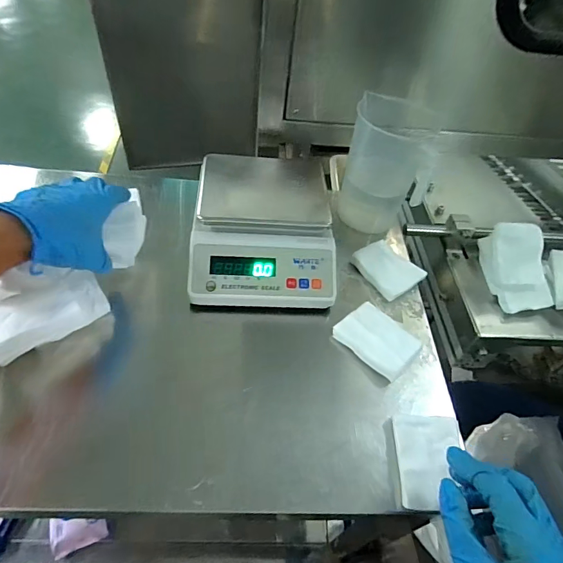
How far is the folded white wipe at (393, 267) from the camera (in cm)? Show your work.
Opposite edges: (366, 245), (410, 289)
Actual size ~ 8.9 cm
Apparent size = sqrt((410 - 366)**2 + (289 - 245)**2) = 62 px
Focal length ~ 410 px
Distance from the camera = focal length * actual size / apparent size = 410 * 8.9 / 62 = 58.9 cm
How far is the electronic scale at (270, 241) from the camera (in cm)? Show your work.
Opposite edges: (261, 157), (261, 308)
Actual size ~ 21.1 cm
Apparent size = 308 - 157 = 151 px
Distance from the camera = focal length * actual size / apparent size = 410 * 21.1 / 151 = 57.3 cm
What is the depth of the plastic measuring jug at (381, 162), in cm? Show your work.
Opposite edges: (403, 98), (373, 234)
Actual size ~ 21.2 cm
Apparent size = sqrt((403 - 373)**2 + (234 - 98)**2) = 139 px
Distance from the camera = focal length * actual size / apparent size = 410 * 21.2 / 139 = 62.5 cm
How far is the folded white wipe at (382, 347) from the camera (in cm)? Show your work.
Opposite edges: (347, 315), (407, 364)
Actual size ~ 9.8 cm
Apparent size = sqrt((407 - 347)**2 + (364 - 315)**2) = 77 px
Distance from the camera = focal length * actual size / apparent size = 410 * 9.8 / 77 = 52.2 cm
